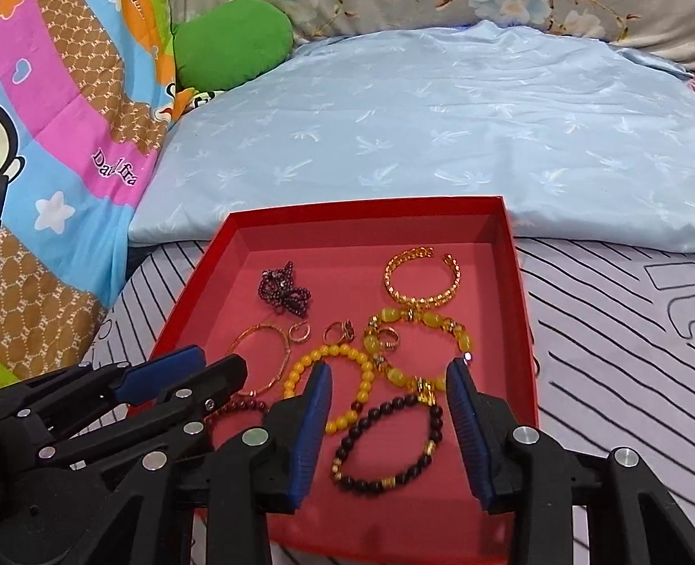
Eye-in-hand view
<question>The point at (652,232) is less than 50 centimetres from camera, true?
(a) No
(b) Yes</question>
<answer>b</answer>
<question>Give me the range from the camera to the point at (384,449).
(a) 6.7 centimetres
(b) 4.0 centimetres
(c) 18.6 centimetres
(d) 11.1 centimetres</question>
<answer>c</answer>
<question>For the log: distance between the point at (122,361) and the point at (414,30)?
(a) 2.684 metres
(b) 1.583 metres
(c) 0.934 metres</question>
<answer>c</answer>
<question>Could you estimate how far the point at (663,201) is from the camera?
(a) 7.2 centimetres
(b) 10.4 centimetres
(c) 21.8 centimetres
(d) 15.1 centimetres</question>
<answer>c</answer>
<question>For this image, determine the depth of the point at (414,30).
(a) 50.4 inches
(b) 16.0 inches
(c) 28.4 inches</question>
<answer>c</answer>
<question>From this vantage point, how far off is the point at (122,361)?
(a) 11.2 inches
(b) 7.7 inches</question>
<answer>a</answer>
